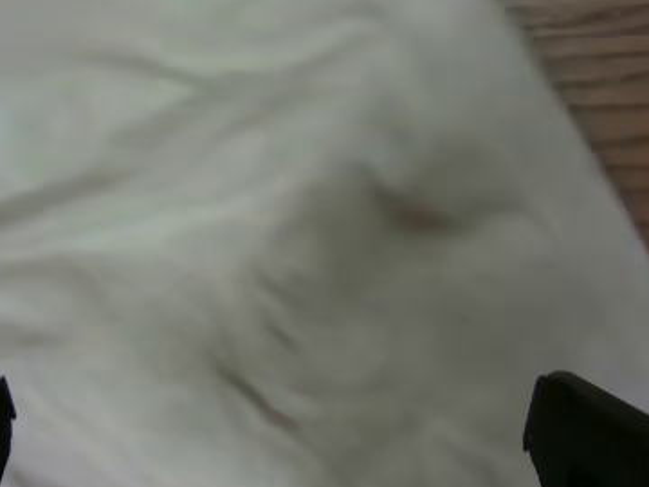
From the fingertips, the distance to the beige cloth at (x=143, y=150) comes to 16.6 centimetres.
